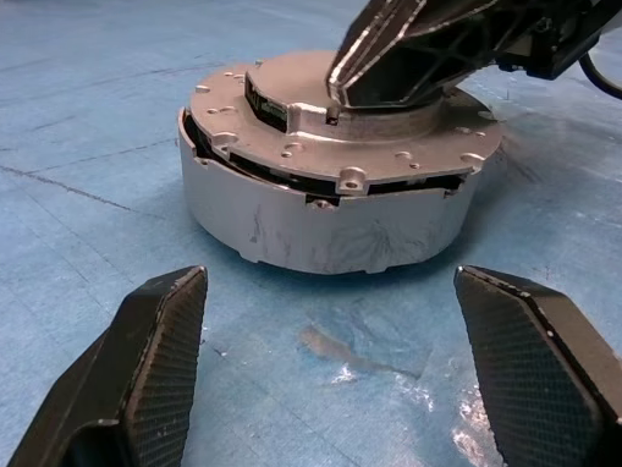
Q1. Which is the far one, the motor housing @ (x=317, y=226) or the spot at pixel (x=471, y=457)?
A1. motor housing @ (x=317, y=226)

Q2. Camera distance of the spot at pixel (x=193, y=115)? Use meters.
A2. 0.142

Q3. Tell me whether the spot at pixel (x=444, y=215) is closer to the camera than the spot at pixel (x=450, y=396).
A3. No

Q4. How much distance lies between the spot at pixel (x=461, y=27) and the motor housing @ (x=317, y=226), point to point? Use meters.
A4. 0.060

